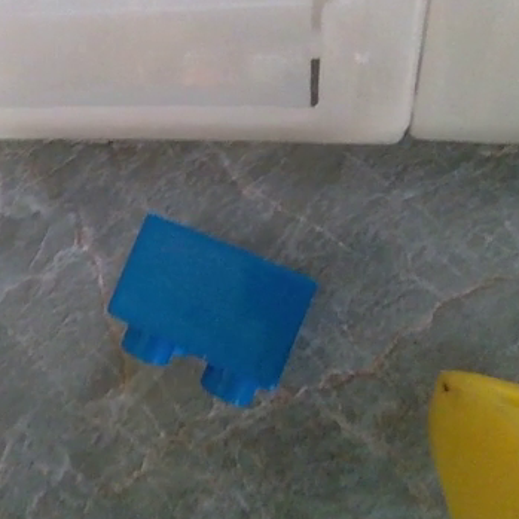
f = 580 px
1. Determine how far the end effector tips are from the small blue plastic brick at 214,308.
0.015m.
